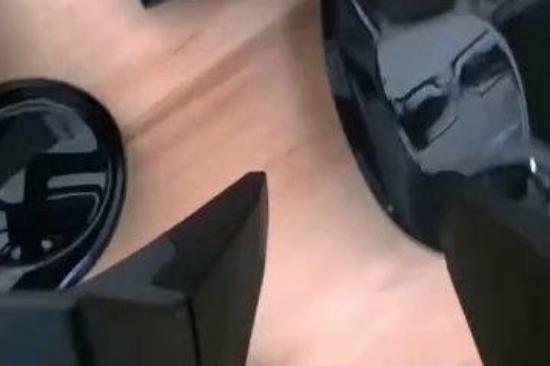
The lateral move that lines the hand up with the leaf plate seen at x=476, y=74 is 3 centimeters to the right.
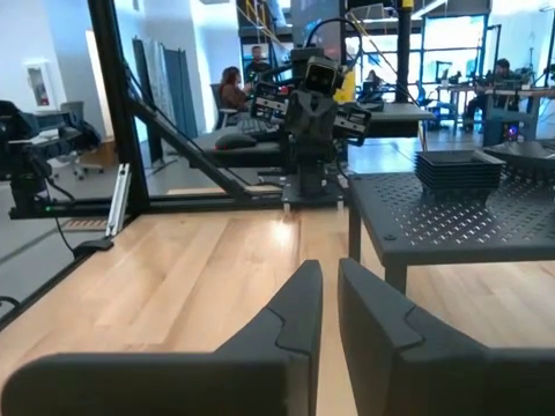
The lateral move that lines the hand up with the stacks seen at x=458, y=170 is 13 centimeters to the right.
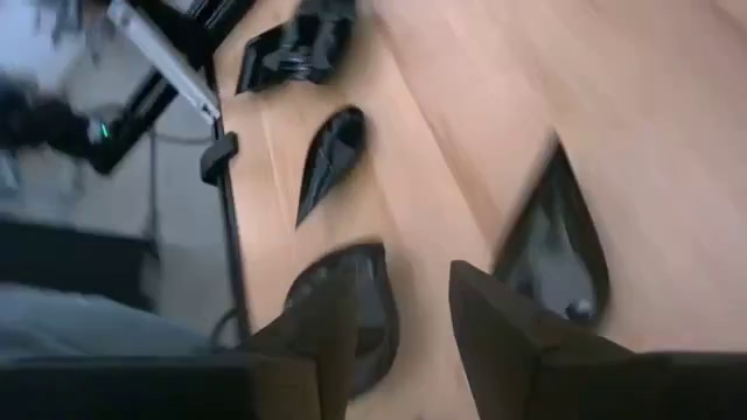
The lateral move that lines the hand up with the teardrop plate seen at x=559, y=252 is 7 centimeters to the right.
